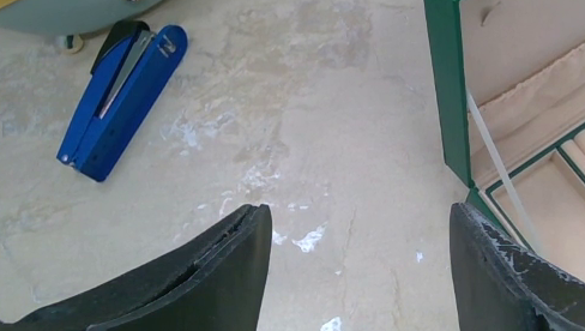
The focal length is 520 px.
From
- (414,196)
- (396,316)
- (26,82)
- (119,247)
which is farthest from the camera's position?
(26,82)

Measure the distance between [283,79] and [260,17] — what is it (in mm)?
77

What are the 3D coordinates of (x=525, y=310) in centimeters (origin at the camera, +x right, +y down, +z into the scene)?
(3.3, 2.1, 7.1)

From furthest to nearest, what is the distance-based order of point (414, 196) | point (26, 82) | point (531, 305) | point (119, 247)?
point (26, 82) > point (119, 247) > point (414, 196) > point (531, 305)

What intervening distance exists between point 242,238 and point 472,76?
219 millimetres

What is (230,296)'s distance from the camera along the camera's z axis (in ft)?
0.37

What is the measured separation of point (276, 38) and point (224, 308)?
41.7 cm

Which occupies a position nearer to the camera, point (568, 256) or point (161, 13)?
point (568, 256)

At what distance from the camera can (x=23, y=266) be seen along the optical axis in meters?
0.46

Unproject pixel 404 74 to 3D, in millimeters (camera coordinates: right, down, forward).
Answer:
(102, -83, 458)

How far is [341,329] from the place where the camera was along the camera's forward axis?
392 mm

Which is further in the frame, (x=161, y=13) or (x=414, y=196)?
(x=161, y=13)

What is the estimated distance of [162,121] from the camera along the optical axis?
0.49 metres

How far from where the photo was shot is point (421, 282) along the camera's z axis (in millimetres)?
391

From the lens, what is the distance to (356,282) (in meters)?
0.40

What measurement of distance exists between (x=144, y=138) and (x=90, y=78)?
0.09 m

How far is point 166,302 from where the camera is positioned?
0.274 ft

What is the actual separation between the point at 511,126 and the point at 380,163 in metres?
0.12

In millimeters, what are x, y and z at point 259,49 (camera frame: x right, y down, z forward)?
(-30, -111, 497)

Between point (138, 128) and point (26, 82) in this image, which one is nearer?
point (138, 128)

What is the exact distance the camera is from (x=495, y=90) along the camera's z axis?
0.31 metres

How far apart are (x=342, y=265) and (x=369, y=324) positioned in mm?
49

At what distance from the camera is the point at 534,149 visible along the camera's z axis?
1.141ft
